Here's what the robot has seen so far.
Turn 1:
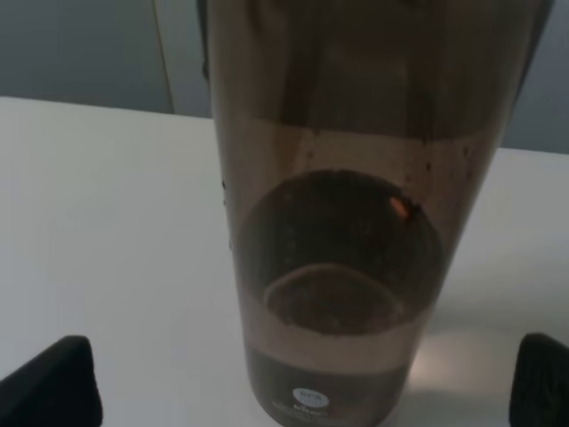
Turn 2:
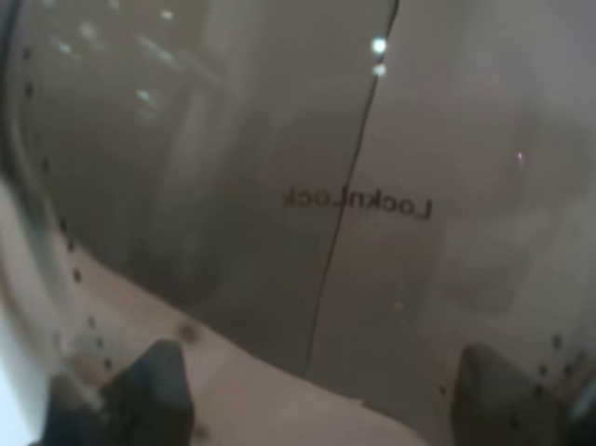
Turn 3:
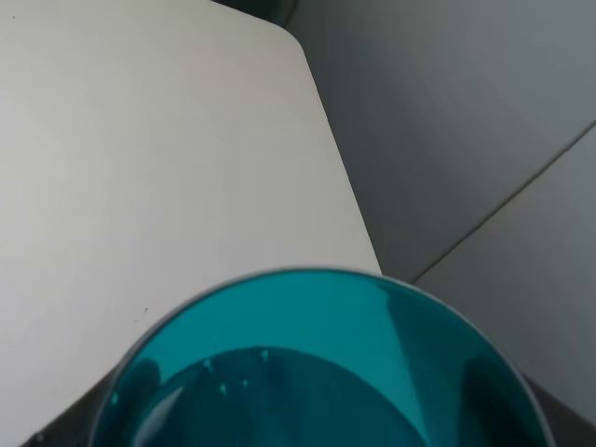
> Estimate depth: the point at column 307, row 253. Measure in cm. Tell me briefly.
36.8 cm or so.
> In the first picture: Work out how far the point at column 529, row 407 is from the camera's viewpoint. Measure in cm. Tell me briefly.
Looks like 10.9 cm.
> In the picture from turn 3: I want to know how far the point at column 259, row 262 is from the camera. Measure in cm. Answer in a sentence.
It's about 34.3 cm away.
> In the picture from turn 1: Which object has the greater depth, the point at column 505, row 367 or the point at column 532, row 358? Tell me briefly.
the point at column 505, row 367
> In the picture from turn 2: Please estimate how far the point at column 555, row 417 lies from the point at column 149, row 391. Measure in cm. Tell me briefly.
About 6.6 cm, straight-line.
